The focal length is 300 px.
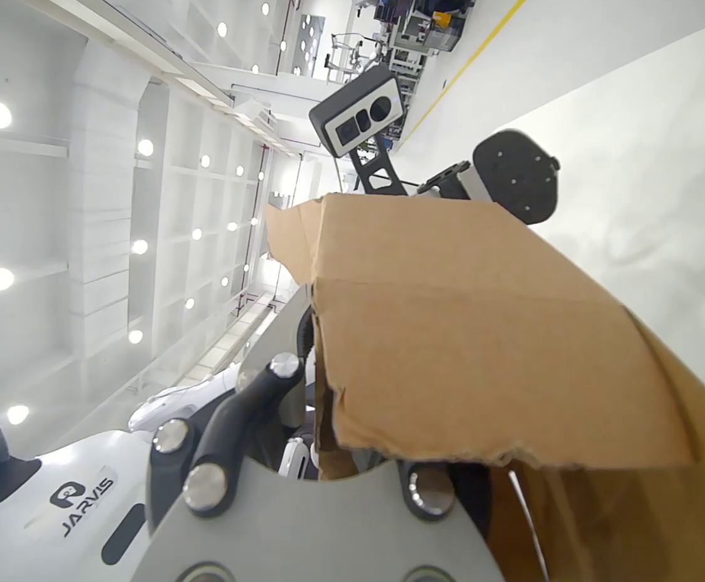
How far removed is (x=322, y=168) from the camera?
6.74 m

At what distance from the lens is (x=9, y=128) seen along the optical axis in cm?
246.5

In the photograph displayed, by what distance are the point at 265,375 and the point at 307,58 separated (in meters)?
7.62

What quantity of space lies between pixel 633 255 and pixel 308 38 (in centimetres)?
765.6

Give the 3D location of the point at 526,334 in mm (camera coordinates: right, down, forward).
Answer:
(38, 9, 67)

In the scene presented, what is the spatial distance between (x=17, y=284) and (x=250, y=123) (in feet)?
14.78

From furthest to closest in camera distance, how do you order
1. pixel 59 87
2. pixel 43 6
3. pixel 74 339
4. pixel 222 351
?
pixel 222 351 → pixel 74 339 → pixel 59 87 → pixel 43 6

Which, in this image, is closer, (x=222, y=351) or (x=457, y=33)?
(x=457, y=33)

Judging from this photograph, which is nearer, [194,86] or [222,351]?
[194,86]

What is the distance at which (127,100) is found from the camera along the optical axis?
3.48 m

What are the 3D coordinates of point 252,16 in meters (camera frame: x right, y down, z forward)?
(-1.951, -5.406, 5.156)

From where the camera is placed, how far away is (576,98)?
0.37 metres

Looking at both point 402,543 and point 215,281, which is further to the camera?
point 215,281

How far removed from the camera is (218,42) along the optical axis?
177.76 inches

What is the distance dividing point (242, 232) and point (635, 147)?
740.7 cm

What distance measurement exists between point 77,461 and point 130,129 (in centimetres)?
493.8

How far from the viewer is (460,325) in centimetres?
7.1

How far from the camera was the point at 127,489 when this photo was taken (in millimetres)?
330

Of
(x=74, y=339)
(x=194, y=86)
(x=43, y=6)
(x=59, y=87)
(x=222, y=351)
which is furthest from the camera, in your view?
(x=222, y=351)

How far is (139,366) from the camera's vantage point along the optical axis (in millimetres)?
4747

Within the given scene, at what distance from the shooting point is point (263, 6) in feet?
17.51

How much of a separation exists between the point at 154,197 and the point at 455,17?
15.129 feet

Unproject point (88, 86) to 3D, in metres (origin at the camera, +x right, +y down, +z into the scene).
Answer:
(-3.132, -2.422, 2.955)
